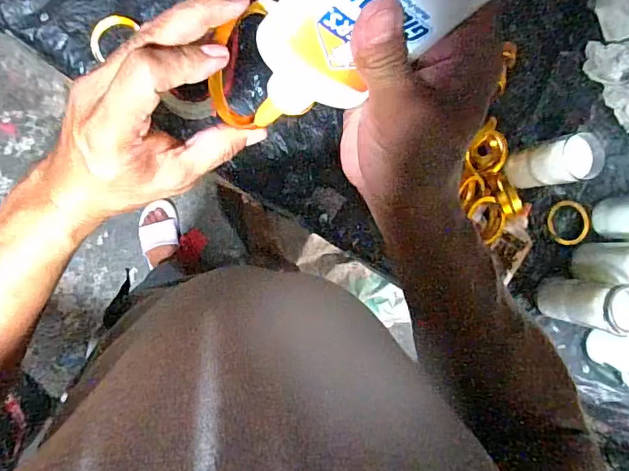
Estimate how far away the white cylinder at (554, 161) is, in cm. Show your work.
Edges: (503, 174), (604, 150)
Actual size ≈ 15.3 cm
Size in the image = √((604 - 503)² + (174 - 150)²) = 104 px
Focal length ≈ 470 px
Depth = focal length × actual size / size in the image = 470 × 15.3 / 104 = 69.1 cm
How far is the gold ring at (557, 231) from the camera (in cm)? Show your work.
Edges: (568, 199), (568, 247)
Actual size ≈ 7.7 cm
Size in the image = 247 - 199 = 48 px
Depth = focal length × actual size / size in the image = 470 × 7.7 / 48 = 75.4 cm
